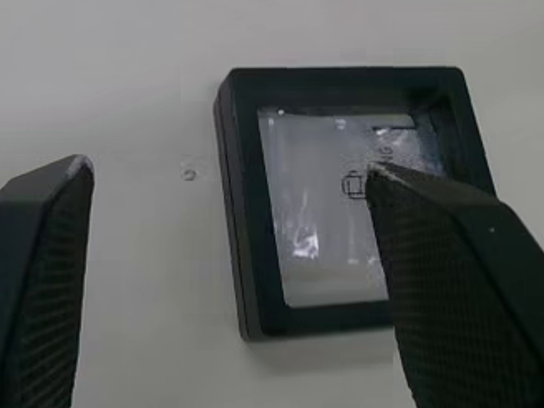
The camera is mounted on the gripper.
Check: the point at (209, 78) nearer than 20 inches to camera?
yes
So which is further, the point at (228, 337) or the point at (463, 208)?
the point at (228, 337)
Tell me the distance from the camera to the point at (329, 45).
7.7 inches
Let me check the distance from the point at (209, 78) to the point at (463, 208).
4.5 inches
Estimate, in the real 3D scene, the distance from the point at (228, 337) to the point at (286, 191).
1.6 inches
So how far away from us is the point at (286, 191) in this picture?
6.9 inches
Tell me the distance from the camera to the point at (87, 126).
6.5 inches
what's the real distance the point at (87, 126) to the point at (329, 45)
3.0 inches
